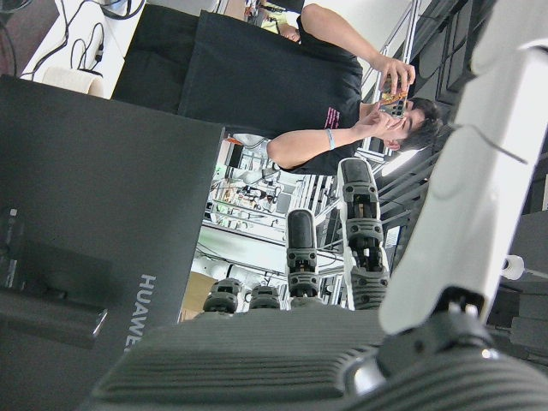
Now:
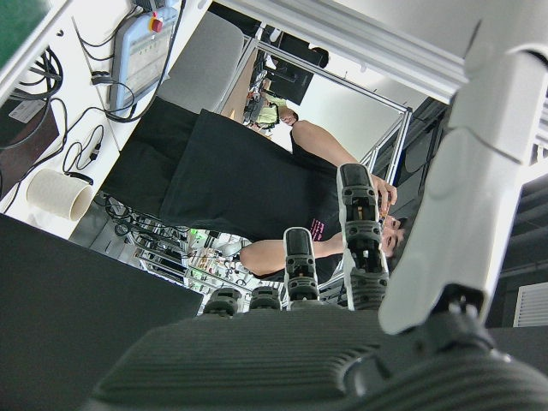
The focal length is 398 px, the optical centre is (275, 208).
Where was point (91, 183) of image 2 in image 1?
[101, 77]
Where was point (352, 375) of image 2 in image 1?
on the gripper
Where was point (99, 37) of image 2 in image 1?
out of view
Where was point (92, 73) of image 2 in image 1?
out of view
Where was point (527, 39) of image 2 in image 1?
moved
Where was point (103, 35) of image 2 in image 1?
out of view
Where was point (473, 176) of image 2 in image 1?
moved
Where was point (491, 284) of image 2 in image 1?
on the gripper
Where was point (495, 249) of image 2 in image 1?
on the gripper
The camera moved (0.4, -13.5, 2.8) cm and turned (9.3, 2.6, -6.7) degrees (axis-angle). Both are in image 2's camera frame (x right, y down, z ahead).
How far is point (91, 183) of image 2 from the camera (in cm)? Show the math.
Match in image 1: (101, 77)
Lens distortion: small
Without the rotation = (101, 77) rotated by (-9.3, -2.6, 6.7) degrees = (100, 124)
Parallax in y = 124 - 183 = -59 px
Pixels from centre = 124 - 208 = -84 px
Depth = (focal length * move down - pixels from centre * move ahead) / parallax = (398 * (-13.5) - (-84) * 2.8) / (-59) = (-5373 - (-235.2)) / (-59) = -5137.8 / (-59) = 87.1 cm
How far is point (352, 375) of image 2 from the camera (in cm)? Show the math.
Match in image 1: it moves with the camera, so can't triangulate
Depth by eye ~ 8.1 cm
